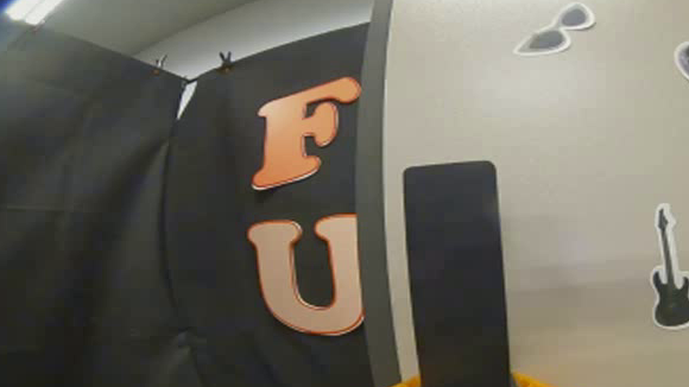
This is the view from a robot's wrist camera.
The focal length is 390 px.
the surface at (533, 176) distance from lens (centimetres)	15
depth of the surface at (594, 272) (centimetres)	13
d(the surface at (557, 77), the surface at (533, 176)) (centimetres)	6
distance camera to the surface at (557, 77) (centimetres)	15
